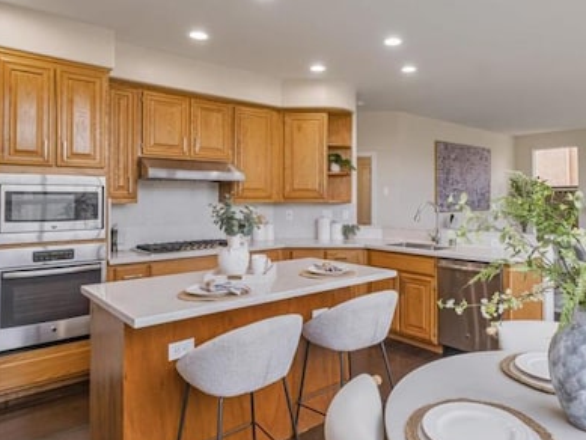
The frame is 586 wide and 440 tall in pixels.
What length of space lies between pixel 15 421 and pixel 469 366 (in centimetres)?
276

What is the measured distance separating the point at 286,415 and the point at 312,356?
344 millimetres

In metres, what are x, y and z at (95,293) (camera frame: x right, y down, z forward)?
(-0.93, 0.34, 2.26)

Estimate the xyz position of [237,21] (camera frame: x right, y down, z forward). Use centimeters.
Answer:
(-39, -143, 318)

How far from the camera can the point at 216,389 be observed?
1.87m

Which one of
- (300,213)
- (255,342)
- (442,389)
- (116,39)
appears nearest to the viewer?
(442,389)

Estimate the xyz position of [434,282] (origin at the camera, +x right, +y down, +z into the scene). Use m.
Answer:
(1.29, 0.56, 3.88)

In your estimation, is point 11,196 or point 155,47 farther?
point 155,47

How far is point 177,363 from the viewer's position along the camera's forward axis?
6.78 feet

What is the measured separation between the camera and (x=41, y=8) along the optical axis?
3.13 meters

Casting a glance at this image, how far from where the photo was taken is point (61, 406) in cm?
315

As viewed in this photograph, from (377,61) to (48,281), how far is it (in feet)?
10.3

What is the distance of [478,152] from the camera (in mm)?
7506

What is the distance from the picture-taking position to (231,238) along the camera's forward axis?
2.55 m

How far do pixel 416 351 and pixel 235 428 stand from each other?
6.96ft

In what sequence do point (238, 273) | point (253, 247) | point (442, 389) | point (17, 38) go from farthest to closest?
point (253, 247), point (17, 38), point (238, 273), point (442, 389)

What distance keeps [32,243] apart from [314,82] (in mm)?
2936

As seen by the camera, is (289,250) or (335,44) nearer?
(335,44)

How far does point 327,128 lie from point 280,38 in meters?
1.60

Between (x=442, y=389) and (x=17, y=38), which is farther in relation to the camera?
(x=17, y=38)

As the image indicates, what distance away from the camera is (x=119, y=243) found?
4.27 meters

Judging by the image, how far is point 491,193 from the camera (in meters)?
7.99

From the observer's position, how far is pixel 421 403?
1.34 meters
